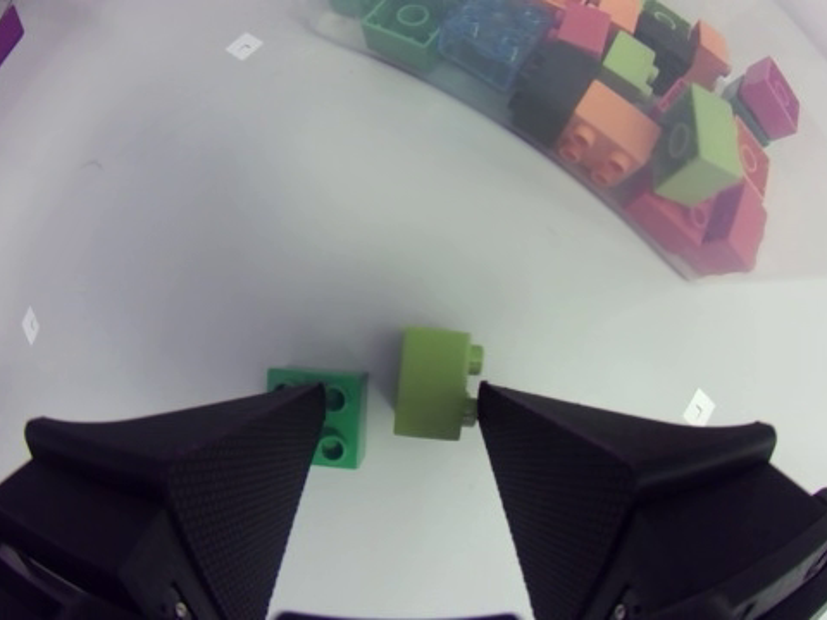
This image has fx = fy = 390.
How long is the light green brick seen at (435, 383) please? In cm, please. 3.3 cm
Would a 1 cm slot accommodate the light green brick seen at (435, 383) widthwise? No
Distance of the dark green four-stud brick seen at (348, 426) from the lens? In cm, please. 11.6 cm
